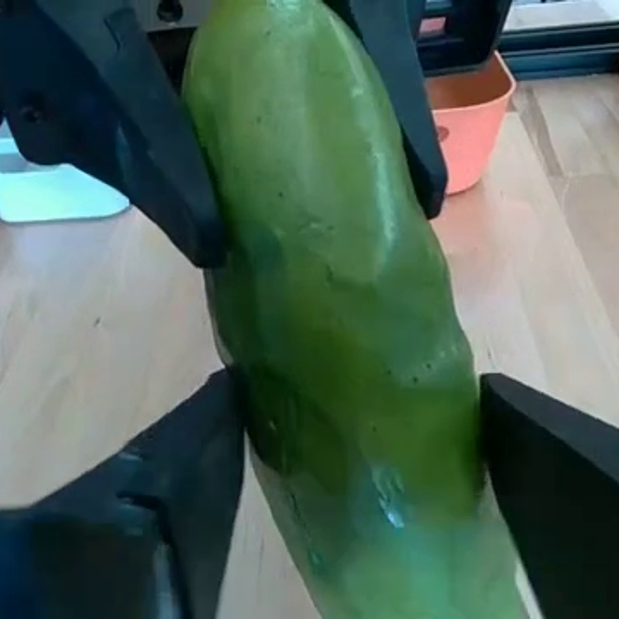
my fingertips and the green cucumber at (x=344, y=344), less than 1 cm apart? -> Nope
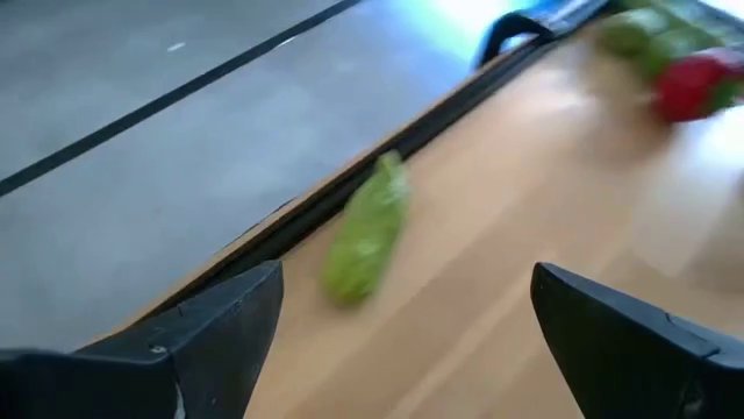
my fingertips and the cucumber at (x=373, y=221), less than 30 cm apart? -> Yep
